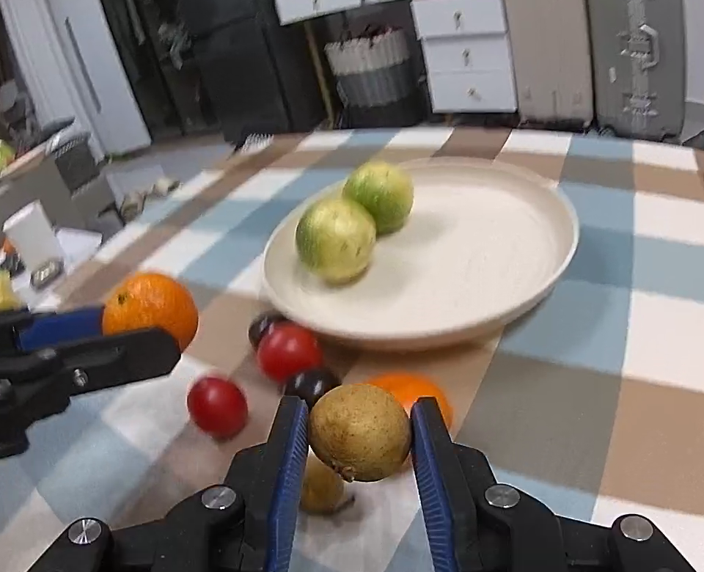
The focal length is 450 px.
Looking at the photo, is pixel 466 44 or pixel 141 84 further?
pixel 141 84

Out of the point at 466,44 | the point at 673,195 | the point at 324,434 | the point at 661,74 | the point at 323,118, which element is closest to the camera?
the point at 324,434

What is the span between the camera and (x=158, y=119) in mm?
3525

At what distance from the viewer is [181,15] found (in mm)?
2527

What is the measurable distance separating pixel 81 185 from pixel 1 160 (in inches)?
20.77

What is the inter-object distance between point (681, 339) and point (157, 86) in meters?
3.939

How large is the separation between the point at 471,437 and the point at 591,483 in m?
0.063

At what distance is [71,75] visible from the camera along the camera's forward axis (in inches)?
128.22

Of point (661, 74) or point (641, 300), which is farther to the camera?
point (661, 74)

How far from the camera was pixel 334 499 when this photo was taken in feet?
0.588

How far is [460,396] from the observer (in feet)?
0.734

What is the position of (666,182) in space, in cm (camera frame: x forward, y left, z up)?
(34.1, -29.5, 10.1)

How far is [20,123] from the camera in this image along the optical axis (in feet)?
11.371

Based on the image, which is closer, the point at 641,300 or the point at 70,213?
the point at 641,300

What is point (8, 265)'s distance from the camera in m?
0.859

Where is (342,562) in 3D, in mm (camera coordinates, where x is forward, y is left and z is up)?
(165, 4, -117)

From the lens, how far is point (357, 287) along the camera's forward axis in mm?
314

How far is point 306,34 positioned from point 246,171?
2263 millimetres

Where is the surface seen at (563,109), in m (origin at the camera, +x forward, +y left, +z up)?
(1.665, -0.898, 0.761)

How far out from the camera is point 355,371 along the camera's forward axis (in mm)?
256

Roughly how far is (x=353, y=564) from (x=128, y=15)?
13.381 ft

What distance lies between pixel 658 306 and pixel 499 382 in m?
0.120

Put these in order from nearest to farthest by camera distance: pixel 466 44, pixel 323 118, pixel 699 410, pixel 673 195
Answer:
pixel 699 410 → pixel 673 195 → pixel 466 44 → pixel 323 118
